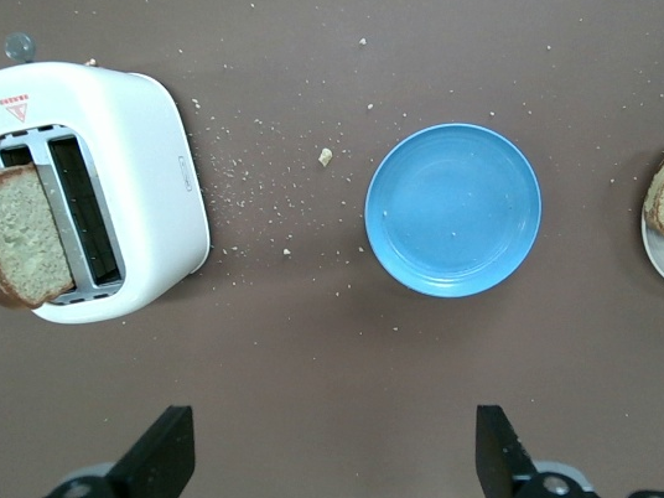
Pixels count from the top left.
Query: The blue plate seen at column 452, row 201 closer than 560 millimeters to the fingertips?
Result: Yes
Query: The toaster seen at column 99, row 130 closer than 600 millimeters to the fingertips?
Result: Yes
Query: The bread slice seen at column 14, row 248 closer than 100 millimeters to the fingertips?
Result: No
